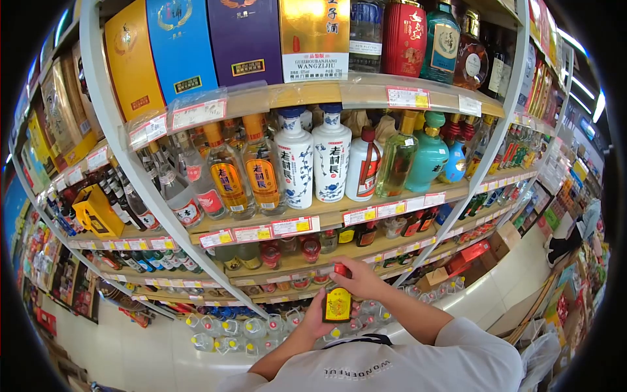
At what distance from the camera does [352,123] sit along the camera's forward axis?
46.8 cm

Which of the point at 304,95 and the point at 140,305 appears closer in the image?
the point at 304,95

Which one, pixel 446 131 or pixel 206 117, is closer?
pixel 206 117

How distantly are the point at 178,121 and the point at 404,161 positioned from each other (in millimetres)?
453

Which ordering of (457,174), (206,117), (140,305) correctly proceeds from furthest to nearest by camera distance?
(140,305) → (457,174) → (206,117)

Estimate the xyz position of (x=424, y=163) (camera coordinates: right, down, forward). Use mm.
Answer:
(294, -87, 460)

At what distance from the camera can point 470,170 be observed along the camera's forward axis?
539 mm

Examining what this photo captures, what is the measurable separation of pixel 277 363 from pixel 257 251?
0.37 metres

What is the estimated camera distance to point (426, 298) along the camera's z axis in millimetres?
1213

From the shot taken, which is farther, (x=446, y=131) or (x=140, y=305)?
(x=140, y=305)

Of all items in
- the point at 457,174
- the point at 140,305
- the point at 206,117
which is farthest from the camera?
the point at 140,305

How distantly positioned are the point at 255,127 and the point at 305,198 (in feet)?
0.68

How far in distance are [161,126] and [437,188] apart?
0.68m

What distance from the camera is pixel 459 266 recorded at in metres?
1.26

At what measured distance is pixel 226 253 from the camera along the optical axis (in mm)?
626

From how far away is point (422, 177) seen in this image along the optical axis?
1.576 ft

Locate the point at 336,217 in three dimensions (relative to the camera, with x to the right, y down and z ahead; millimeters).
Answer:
(58, 50, 484)

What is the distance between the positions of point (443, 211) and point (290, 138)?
30.02 inches

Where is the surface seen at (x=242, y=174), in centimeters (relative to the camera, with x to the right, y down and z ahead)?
(-14.7, -4.9, 40.6)

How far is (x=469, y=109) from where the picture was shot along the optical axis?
0.992ft

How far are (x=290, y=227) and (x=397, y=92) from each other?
1.190ft

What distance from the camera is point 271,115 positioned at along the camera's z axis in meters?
0.42

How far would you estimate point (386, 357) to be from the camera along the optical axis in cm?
23.8
